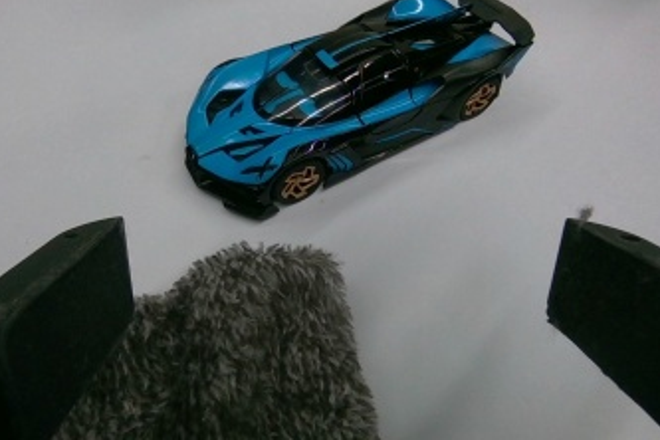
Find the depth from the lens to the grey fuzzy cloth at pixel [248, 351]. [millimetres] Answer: 109 millimetres from the camera.
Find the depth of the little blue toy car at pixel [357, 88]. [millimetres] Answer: 171 millimetres from the camera.
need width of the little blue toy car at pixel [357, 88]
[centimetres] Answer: Close to 5.8 centimetres.
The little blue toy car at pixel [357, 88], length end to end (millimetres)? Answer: That's around 155 millimetres.
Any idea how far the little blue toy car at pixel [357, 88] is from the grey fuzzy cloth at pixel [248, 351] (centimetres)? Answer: Around 10.9 centimetres, point to point.
